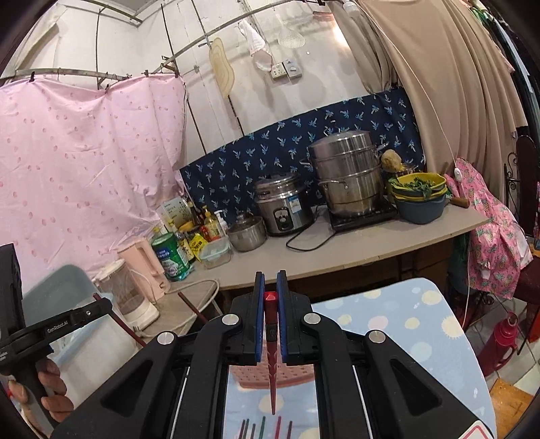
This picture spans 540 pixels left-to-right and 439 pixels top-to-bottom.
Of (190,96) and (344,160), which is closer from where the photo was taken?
(344,160)

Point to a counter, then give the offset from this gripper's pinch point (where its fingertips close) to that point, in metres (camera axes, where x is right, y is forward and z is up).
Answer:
(354, 247), offset (0.285, 0.553, -0.033)

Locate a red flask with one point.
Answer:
[499, 341]

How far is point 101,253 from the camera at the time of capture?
631 mm

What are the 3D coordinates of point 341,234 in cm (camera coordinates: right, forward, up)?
(27.8, 80.2, -2.9)

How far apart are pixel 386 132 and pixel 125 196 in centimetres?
135.4

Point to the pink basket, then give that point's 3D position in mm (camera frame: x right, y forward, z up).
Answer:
(249,375), at (-41, 328, -285)

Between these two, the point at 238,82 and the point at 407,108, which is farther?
the point at 238,82

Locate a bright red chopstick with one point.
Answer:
(272, 378)

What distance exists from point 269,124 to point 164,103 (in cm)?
68.2

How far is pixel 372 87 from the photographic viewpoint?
906mm

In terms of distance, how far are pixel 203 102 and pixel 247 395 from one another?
1.49m

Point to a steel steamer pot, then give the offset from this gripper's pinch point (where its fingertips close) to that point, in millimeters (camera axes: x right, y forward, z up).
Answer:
[347,176], offset (275, 583, 221)

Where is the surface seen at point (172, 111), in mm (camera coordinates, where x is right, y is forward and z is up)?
(-624, 1075, 728)

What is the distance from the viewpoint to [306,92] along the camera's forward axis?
1036 mm

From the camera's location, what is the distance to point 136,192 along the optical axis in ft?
3.01

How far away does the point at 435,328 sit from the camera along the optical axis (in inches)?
11.55

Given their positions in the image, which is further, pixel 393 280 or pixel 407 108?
pixel 407 108

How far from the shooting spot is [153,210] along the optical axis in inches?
41.52

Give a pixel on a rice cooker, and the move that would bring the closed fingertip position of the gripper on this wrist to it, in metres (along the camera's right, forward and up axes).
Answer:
[283, 203], offset (0.050, 0.777, 0.140)

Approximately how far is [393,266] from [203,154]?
126.3cm

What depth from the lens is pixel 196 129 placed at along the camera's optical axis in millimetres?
1231

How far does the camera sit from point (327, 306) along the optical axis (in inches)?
20.22
